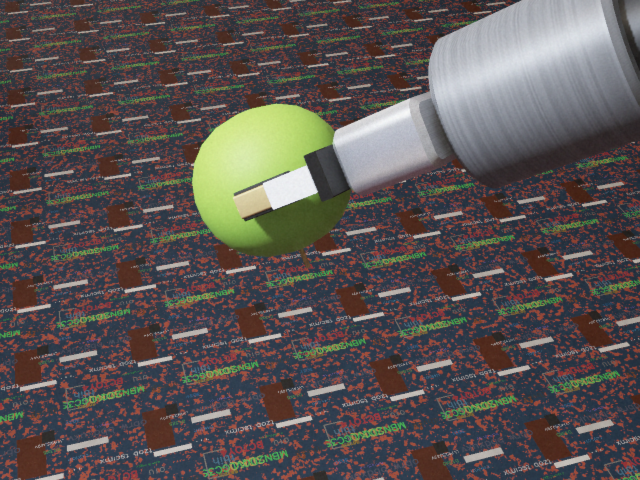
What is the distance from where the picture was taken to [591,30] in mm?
289

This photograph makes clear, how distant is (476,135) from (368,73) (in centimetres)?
240.4

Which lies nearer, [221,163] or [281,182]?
[281,182]

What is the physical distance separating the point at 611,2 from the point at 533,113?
0.045 meters

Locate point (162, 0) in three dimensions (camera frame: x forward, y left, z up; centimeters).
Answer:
(310.4, 57.7, 87.8)

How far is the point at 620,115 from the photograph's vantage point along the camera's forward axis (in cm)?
29.7

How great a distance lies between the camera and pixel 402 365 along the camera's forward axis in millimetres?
1702

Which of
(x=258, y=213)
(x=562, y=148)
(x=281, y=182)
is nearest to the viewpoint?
(x=562, y=148)

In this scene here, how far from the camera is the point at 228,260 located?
195.4 centimetres

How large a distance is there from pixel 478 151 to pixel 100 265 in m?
1.713

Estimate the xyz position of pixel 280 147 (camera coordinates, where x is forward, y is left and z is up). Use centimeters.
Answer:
(37.1, 1.7, 4.0)

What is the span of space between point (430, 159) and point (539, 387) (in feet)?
4.703

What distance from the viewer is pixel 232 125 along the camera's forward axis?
1.258ft

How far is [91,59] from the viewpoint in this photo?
273.5 cm

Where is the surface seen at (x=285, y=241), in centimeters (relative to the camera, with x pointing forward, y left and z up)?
(38.4, 1.6, -0.1)

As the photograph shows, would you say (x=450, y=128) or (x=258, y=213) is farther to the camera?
(x=258, y=213)

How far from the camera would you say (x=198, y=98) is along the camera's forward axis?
254.1cm

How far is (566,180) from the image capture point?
221.5 centimetres

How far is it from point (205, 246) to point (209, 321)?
0.834ft

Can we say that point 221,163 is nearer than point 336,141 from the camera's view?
No

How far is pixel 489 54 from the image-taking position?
1.022 feet

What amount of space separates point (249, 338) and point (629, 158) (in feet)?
3.944

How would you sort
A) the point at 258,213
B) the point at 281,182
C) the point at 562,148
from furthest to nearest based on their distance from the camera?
the point at 258,213 → the point at 281,182 → the point at 562,148
